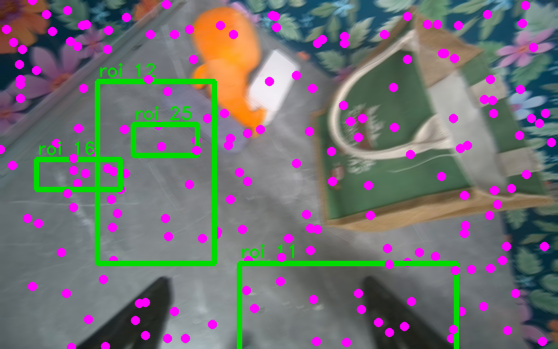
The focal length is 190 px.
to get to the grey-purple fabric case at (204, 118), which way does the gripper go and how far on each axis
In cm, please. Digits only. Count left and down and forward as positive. [11.1, -2.0, 27.2]
